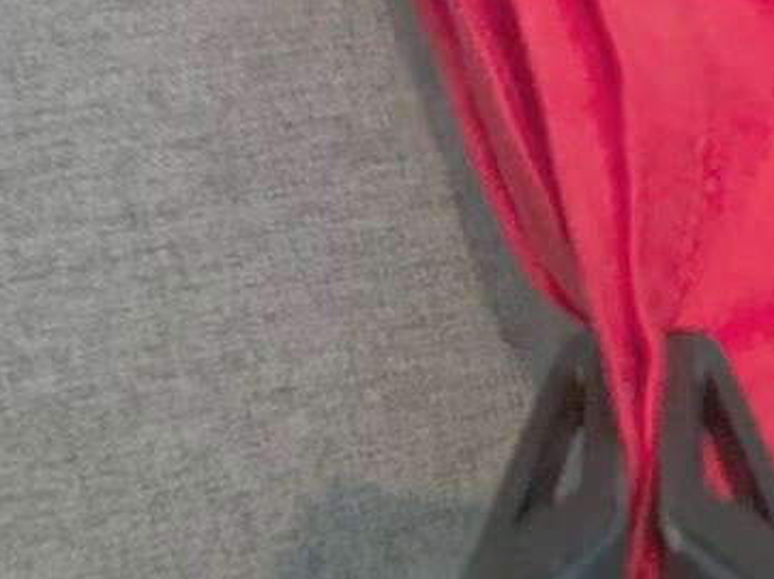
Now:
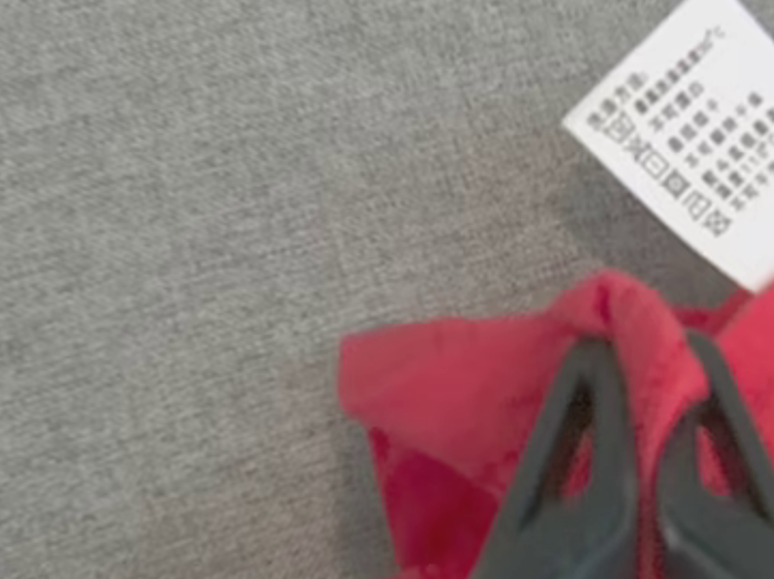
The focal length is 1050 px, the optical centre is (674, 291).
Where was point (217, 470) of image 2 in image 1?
out of view
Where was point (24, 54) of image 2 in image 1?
out of view
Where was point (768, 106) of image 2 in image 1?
out of view
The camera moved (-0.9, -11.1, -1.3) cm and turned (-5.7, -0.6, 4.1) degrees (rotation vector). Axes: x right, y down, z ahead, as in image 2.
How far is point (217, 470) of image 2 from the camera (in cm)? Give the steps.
Same point in image 1: out of view, so can't triangulate
Depth: about 14.9 cm
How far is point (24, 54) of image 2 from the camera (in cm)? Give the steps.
Same point in image 1: out of view, so can't triangulate
Depth: about 14.9 cm
